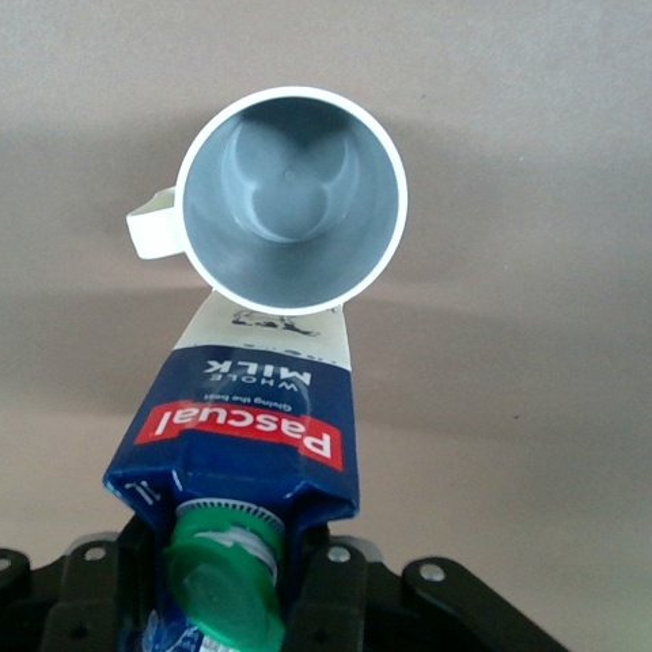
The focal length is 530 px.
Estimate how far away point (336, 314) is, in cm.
22.9
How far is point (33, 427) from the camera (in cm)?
34.6
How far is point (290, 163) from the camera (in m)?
0.268
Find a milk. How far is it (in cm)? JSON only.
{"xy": [243, 409], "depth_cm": 14.1}
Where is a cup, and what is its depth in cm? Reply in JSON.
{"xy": [291, 192], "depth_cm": 27.3}
